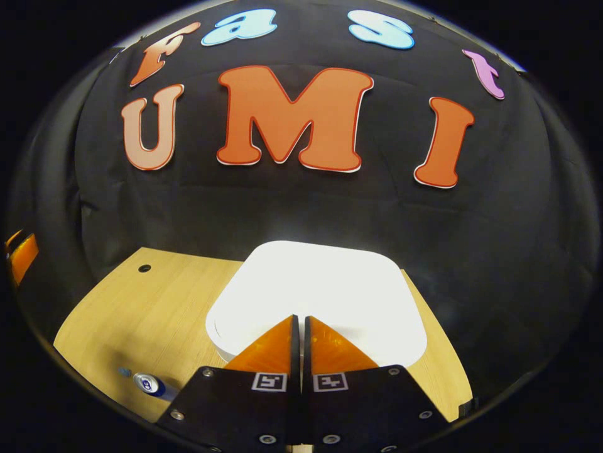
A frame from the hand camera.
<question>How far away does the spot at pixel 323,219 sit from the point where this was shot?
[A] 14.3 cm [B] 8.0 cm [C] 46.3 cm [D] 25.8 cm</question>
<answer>C</answer>
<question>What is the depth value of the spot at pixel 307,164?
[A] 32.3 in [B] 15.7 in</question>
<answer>B</answer>
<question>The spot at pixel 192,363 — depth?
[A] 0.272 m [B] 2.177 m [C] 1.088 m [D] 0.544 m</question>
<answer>A</answer>
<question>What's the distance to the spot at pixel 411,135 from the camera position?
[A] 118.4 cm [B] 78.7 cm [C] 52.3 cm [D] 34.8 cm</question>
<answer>D</answer>
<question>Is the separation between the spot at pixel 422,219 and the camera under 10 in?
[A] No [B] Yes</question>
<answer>A</answer>
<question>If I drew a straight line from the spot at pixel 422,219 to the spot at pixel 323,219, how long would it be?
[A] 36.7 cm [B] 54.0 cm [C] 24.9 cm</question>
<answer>C</answer>
